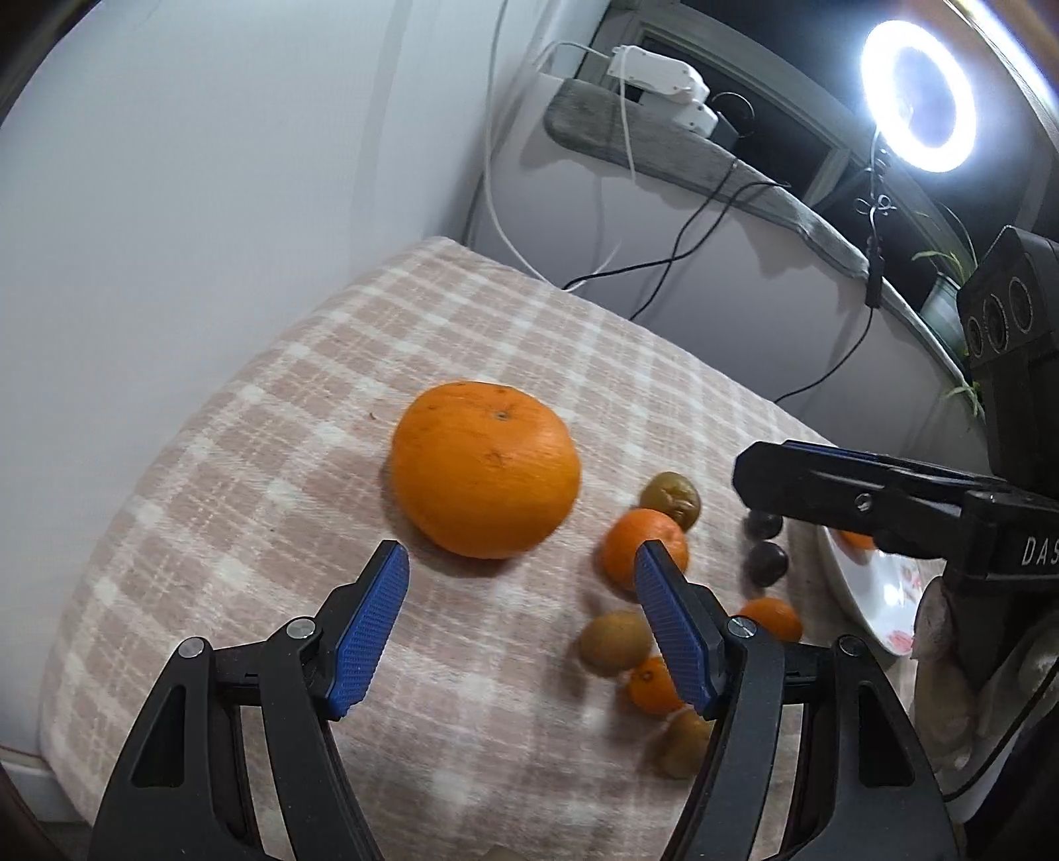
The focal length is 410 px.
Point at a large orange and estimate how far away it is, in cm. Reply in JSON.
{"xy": [487, 467], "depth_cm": 12.9}
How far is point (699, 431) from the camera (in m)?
0.27
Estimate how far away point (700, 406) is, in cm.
29.5
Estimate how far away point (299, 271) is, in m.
0.19
